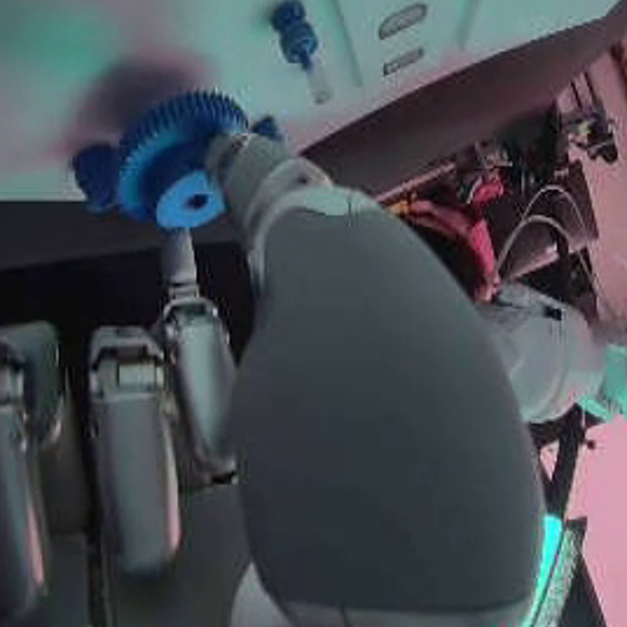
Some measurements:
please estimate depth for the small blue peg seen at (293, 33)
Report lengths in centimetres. ~10.0cm
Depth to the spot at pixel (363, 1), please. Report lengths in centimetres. ~9.9cm
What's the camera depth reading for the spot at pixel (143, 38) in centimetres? ~7.9cm
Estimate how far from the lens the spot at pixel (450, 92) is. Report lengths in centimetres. ~24.4cm
